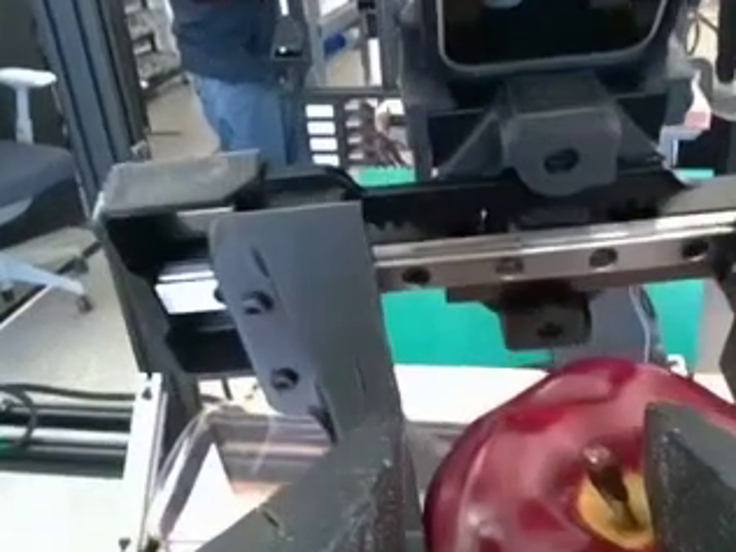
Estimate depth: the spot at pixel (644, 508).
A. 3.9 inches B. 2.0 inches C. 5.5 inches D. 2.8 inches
A
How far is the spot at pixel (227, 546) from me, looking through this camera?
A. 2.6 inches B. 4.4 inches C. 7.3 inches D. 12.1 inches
A
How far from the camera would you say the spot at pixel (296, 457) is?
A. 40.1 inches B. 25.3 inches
B
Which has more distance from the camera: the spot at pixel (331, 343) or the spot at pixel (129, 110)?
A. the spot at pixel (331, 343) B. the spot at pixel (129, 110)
B
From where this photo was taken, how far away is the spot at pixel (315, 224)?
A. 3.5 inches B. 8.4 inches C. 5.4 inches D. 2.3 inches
C
